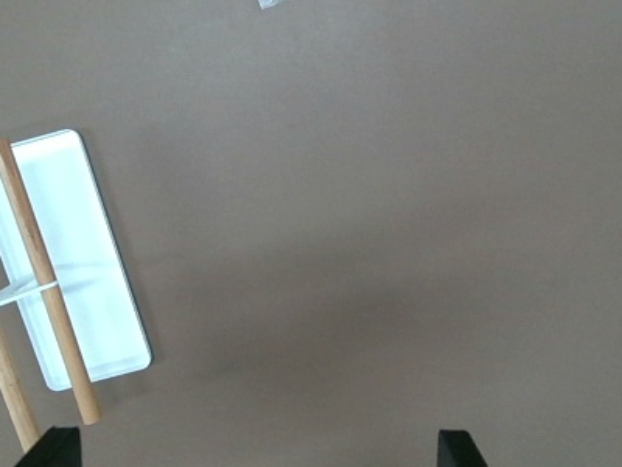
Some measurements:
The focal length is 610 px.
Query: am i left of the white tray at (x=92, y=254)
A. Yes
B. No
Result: B. No
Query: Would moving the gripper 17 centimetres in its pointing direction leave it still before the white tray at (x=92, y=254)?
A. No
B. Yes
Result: B. Yes
